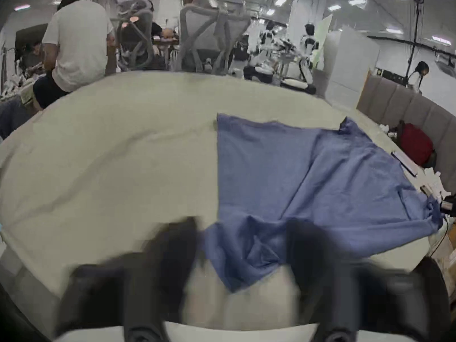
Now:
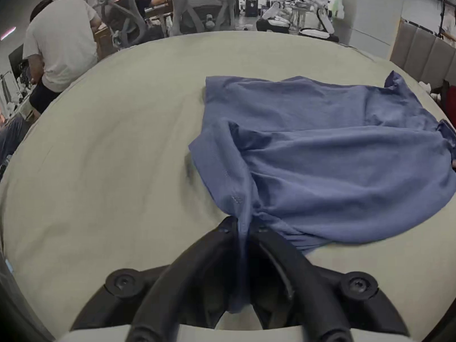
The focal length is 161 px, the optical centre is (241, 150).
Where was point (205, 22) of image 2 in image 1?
[204, 64]
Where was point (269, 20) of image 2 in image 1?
[256, 67]
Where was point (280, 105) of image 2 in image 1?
[263, 135]
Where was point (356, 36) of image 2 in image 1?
[331, 85]
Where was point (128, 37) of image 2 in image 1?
[136, 59]
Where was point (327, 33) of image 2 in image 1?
[306, 83]
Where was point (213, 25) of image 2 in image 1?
[211, 68]
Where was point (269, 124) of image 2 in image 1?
[257, 144]
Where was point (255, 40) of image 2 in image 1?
[246, 88]
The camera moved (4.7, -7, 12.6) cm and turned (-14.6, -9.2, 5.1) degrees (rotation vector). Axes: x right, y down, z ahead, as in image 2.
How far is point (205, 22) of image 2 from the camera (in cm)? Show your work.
Same point in image 1: (204, 64)
Lens distortion: too large to triangulate
Estimated depth: about 79.2 cm
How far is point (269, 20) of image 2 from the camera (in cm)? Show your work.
Same point in image 1: (256, 67)
Lens distortion: too large to triangulate
Estimated depth: about 262.3 cm
